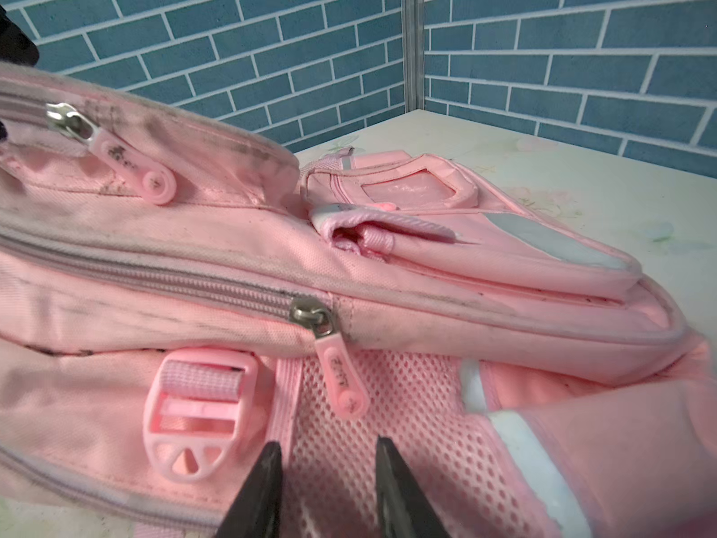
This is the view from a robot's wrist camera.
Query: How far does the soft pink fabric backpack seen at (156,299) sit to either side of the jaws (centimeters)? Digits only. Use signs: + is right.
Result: -6.2
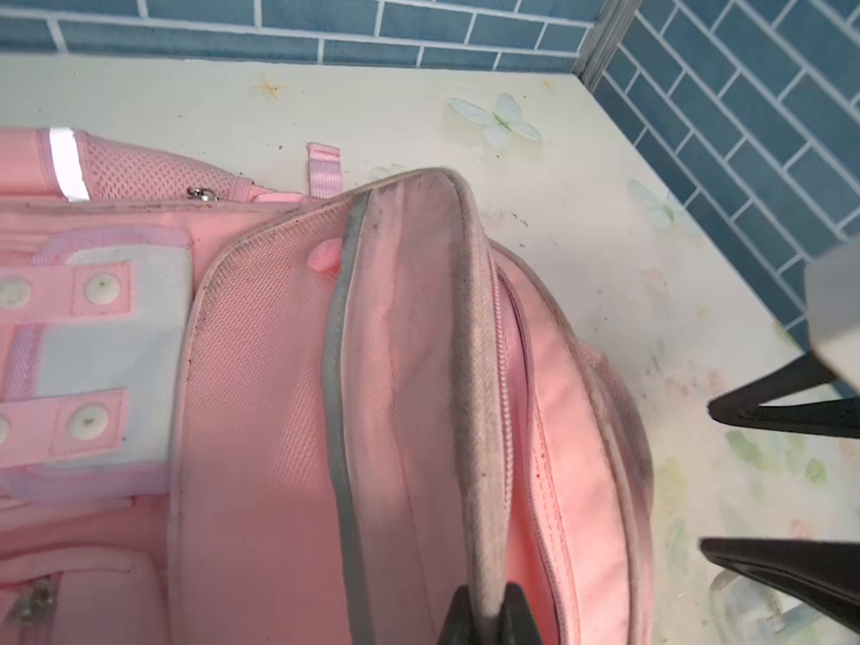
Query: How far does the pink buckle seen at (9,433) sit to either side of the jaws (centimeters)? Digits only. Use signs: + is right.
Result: -18.6
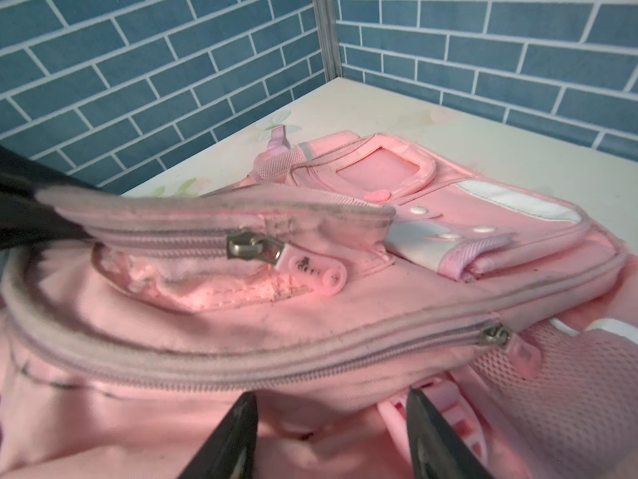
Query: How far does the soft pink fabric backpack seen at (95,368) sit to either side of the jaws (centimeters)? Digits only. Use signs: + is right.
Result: -7.7
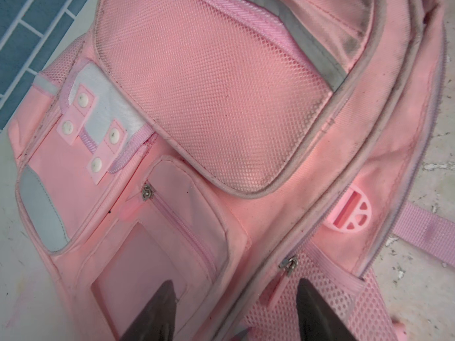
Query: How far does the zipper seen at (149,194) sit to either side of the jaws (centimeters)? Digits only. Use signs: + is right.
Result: -7.2
